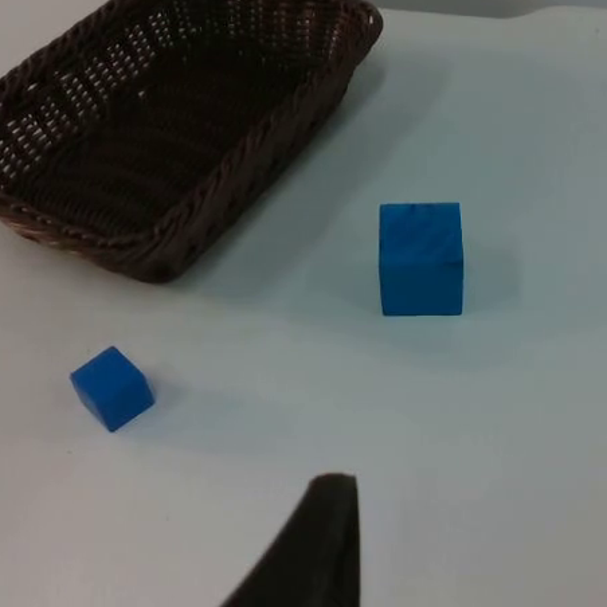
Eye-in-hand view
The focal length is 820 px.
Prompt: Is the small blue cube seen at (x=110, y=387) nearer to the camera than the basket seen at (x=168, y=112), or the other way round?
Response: It's the small blue cube.

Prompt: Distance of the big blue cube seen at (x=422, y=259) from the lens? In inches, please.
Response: It's roughly 18.4 in from the lens.

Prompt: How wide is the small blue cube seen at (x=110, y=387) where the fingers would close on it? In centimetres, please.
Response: I'd say 3.5 cm.

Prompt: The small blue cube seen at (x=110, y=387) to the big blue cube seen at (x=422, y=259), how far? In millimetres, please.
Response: I'd say 185 mm.

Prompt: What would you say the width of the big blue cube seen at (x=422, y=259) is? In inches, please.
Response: Somewhere near 1.9 in.

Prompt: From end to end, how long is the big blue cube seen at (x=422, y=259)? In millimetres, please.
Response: I'd put the big blue cube seen at (x=422, y=259) at 68 mm.

